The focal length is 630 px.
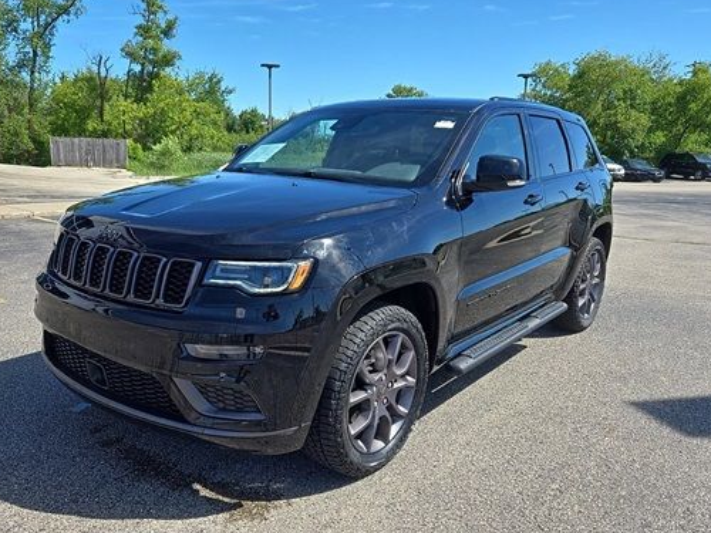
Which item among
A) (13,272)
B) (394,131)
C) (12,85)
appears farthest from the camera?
(12,85)

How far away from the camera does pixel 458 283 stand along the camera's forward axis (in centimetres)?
346

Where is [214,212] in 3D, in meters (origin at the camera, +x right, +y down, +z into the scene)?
(-0.64, -0.24, 2.82)

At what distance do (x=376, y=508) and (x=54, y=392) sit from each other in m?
2.16

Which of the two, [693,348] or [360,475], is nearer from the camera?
[360,475]

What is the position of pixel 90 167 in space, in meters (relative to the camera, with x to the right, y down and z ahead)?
(-15.45, -5.80, 36.08)

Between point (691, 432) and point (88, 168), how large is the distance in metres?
36.3

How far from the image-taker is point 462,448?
3.39 metres

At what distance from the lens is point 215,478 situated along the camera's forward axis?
2959mm

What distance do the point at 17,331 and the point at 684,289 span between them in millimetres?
7139

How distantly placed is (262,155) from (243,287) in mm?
2019

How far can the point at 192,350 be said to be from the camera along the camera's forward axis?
2463 mm

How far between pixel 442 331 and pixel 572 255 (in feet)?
7.18

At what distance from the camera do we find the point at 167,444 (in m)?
3.24

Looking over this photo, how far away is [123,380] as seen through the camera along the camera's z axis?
8.98ft

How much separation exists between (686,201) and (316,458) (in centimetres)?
2389

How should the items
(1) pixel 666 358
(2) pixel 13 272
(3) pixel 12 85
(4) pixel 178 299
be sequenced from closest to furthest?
(4) pixel 178 299
(1) pixel 666 358
(2) pixel 13 272
(3) pixel 12 85

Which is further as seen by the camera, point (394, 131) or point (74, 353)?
point (394, 131)

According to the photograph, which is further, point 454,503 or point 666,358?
point 666,358

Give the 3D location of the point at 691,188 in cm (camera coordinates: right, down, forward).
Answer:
(1655, -386, 3232)

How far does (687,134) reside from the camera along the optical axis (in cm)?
4739

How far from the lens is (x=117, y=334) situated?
2616mm

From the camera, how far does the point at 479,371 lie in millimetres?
4564
